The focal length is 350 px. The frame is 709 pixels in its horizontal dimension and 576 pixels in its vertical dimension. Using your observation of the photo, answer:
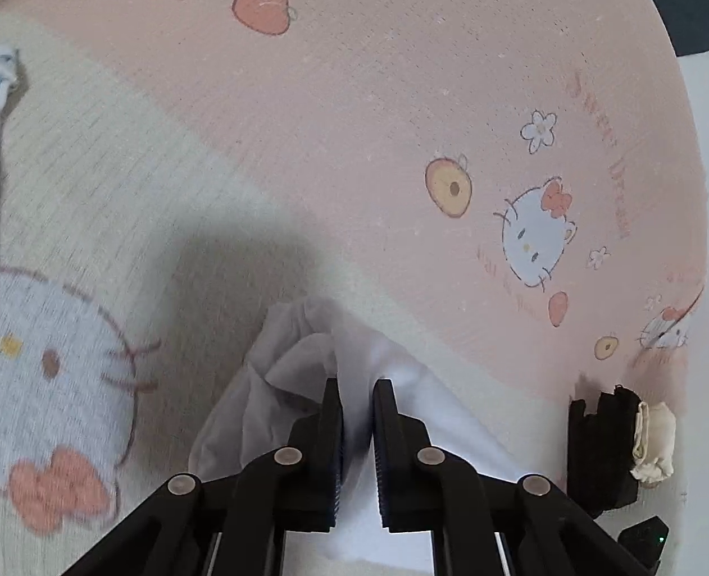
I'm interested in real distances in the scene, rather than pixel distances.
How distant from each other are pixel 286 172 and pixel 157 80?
0.385 ft

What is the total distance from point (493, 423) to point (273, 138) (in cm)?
32.7

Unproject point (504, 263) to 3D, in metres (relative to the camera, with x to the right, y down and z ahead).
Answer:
(0.198, -0.033, 0.423)

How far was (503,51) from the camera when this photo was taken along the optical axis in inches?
10.65

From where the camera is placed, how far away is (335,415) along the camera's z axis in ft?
0.318

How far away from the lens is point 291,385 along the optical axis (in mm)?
148

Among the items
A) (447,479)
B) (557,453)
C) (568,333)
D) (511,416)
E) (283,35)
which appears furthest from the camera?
(568,333)

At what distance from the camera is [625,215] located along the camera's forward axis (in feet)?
1.346

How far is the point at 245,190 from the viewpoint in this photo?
19.9cm

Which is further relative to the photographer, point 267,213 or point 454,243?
point 454,243

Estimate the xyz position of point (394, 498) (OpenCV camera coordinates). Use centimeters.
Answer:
(0.9, 4.8, 6.7)

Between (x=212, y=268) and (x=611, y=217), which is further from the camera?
(x=611, y=217)

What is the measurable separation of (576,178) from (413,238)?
0.909 ft

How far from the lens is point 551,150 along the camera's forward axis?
349 millimetres

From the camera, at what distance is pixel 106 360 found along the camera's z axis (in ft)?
0.389

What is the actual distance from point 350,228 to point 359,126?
116 millimetres

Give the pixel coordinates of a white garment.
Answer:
(418, 408)

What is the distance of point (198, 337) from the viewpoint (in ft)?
0.504
